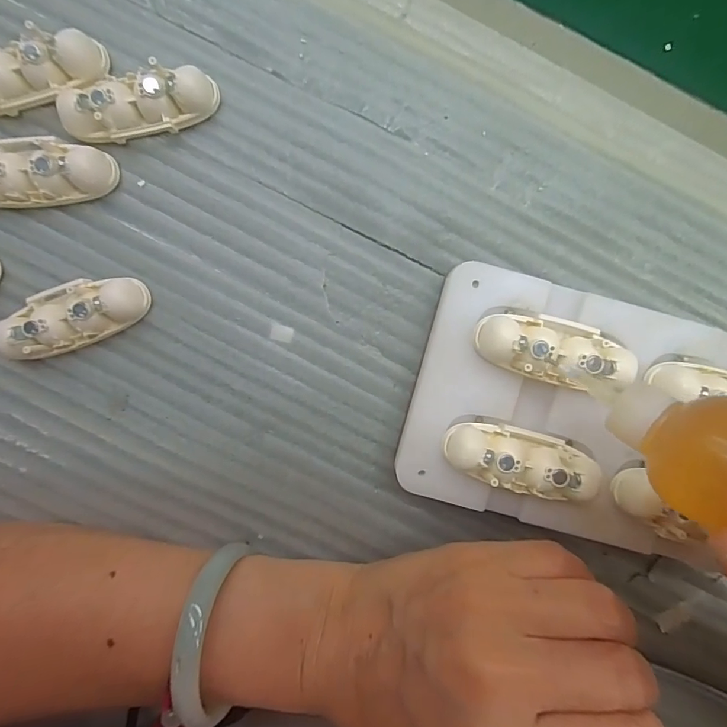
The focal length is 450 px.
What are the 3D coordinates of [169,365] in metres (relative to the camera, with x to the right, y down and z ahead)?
(-0.086, 0.000, 0.202)

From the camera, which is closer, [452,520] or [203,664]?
[203,664]

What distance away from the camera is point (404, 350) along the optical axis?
20.4 cm

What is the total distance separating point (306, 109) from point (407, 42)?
5.1 cm

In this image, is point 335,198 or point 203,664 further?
point 335,198

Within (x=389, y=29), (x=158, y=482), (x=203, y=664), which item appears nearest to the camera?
(x=203, y=664)

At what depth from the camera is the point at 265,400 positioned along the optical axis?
0.203 metres

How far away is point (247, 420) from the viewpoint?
204 mm

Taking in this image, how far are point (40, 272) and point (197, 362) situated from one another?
7.9 cm

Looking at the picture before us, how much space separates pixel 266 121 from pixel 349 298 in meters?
0.084

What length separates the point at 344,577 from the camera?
18.5 centimetres

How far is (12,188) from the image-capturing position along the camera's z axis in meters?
0.185

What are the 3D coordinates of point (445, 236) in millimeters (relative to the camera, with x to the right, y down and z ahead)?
(36, -56, 194)

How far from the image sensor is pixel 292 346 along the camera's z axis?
202 millimetres

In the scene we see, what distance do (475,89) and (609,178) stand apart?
7.1 cm

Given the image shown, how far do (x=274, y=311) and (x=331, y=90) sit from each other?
0.098 m

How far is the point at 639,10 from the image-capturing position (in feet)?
0.829

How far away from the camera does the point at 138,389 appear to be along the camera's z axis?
204 mm

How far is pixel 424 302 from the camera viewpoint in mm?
200

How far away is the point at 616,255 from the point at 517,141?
2.66 inches

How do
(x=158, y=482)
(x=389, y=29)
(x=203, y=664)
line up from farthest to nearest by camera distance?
(x=158, y=482) > (x=389, y=29) > (x=203, y=664)

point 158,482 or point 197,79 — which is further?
point 158,482

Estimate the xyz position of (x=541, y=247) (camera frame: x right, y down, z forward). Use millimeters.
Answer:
(79, -53, 197)
